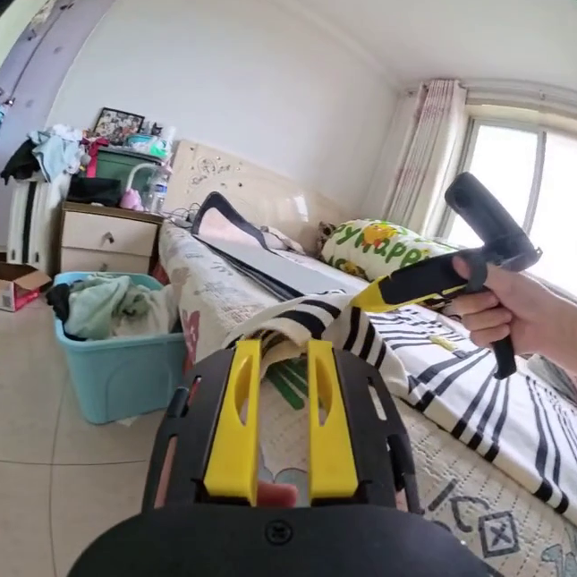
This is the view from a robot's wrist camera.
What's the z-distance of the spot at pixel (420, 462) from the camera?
12.0 cm.

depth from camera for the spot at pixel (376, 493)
4.8 cm.

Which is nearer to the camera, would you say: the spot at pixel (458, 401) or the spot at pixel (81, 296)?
The spot at pixel (458, 401).

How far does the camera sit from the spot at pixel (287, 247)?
186.1 cm.

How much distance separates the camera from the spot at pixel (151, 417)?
60.3 cm.

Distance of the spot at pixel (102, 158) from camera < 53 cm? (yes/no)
No.

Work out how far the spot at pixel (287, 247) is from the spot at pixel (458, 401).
173.2 cm.

